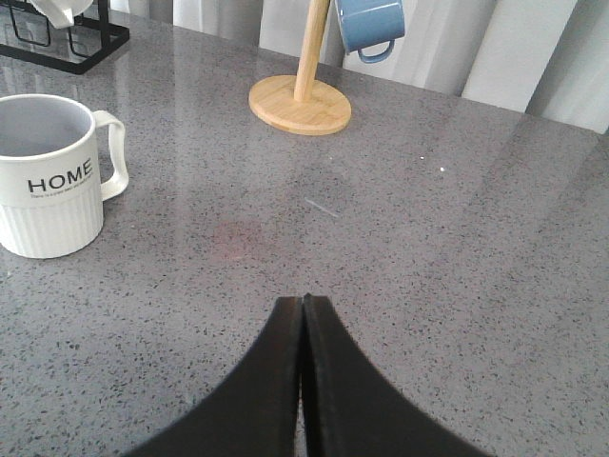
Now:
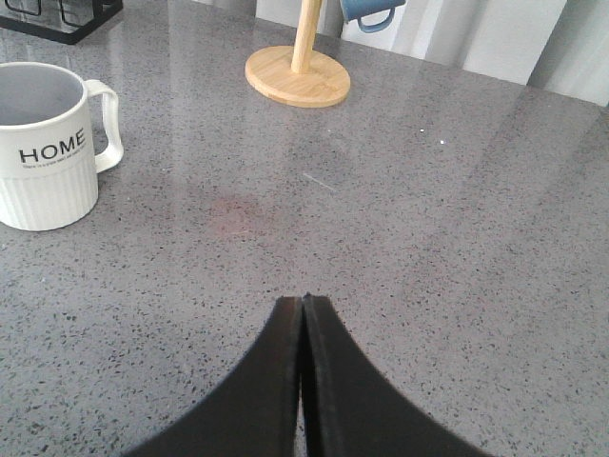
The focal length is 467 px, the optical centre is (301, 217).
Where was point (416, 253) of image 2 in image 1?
[417, 281]
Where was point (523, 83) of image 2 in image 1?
[522, 110]
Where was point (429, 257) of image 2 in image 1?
[431, 284]
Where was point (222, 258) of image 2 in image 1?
[224, 285]
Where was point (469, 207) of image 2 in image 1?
[470, 234]
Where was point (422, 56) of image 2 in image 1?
[422, 85]
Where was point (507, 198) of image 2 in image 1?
[507, 225]
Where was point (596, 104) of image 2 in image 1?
[594, 131]
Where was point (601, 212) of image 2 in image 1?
[602, 239]
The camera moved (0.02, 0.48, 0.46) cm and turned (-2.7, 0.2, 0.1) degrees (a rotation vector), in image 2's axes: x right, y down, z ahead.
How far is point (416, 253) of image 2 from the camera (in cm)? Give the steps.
Match in image 1: (417, 281)
Lens distortion: small
Corrected for the turn = (417, 281) rotated by (2.7, -0.2, -0.1) degrees = (415, 258)
Shift in y = 258 - 253 = 5 px, too small to triangulate
Depth by eye ≈ 40.5 cm
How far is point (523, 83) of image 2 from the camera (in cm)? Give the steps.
Match in image 1: (522, 110)
Lens distortion: small
Corrected for the turn = (522, 110) rotated by (2.7, -0.2, -0.1) degrees = (522, 86)
Shift in y = 86 - 83 = 3 px, too small to triangulate
Depth by eye ≈ 68.6 cm
